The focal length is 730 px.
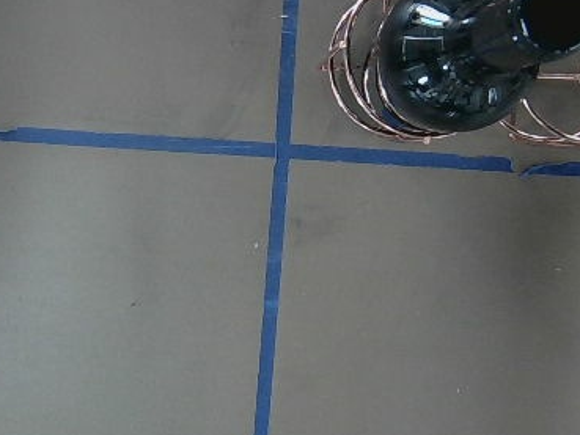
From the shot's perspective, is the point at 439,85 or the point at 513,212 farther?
the point at 513,212

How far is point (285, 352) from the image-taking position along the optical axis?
0.498 m

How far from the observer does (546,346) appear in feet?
1.671

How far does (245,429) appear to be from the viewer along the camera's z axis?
0.503 metres

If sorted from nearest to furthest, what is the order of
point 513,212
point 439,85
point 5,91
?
point 439,85
point 5,91
point 513,212

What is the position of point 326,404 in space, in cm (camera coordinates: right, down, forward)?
(2.5, 12.9, 50.4)

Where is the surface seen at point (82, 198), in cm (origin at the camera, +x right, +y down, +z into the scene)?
(-13.7, -1.2, 47.6)

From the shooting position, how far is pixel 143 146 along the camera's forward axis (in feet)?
1.554

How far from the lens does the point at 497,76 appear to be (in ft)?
0.969

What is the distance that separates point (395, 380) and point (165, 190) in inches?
8.03

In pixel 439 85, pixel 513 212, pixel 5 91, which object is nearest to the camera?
pixel 439 85

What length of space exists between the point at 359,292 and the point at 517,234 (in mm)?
114

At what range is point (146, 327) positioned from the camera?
0.490 meters

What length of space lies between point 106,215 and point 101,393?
0.401 feet

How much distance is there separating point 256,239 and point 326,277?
2.10 inches

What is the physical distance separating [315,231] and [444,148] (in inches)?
4.02

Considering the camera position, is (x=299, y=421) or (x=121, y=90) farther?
(x=299, y=421)

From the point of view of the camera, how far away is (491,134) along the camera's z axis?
0.486 metres

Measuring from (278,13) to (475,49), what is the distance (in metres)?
0.221

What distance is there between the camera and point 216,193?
481mm

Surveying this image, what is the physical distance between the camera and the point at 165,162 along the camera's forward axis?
18.74 inches

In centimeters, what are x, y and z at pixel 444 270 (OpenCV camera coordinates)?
(10.4, 3.6, 49.8)
